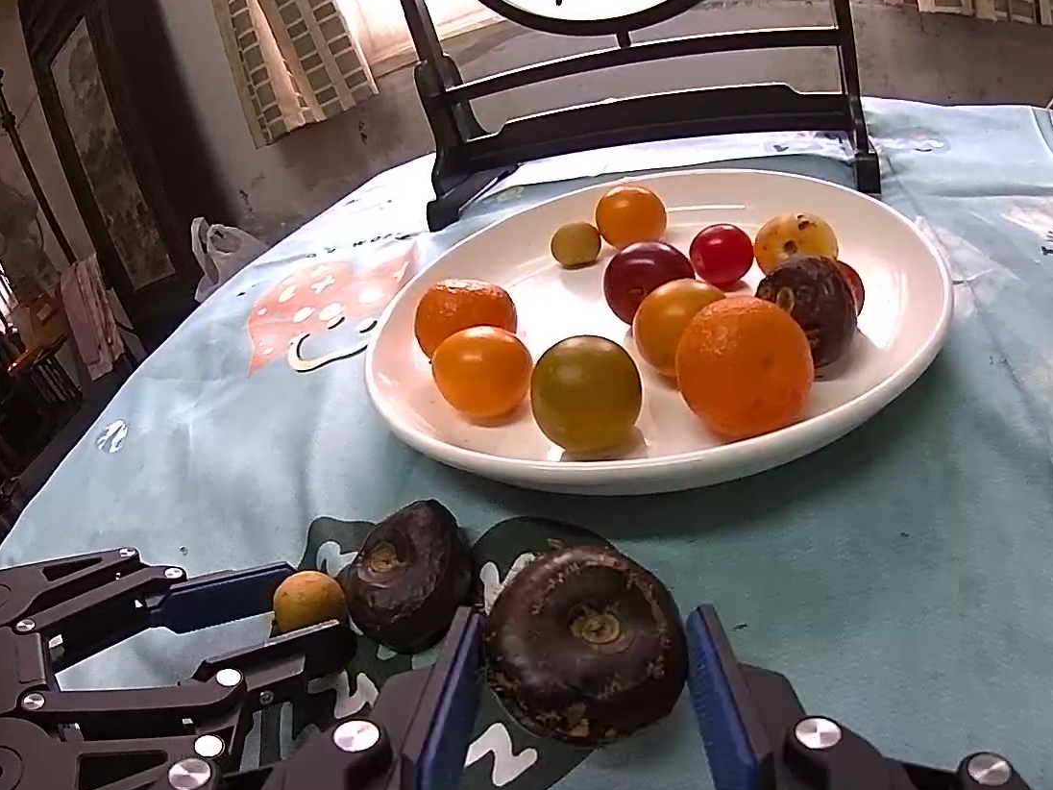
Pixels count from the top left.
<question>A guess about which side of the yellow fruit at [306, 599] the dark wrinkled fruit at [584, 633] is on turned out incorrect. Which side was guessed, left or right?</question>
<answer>left</answer>
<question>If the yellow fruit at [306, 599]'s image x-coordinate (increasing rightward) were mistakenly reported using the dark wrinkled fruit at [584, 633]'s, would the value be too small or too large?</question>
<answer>too large</answer>
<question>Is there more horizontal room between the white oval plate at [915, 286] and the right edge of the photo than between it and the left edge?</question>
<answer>no</answer>
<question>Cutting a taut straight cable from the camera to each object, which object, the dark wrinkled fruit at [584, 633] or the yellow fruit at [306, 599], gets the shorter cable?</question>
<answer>the dark wrinkled fruit</answer>
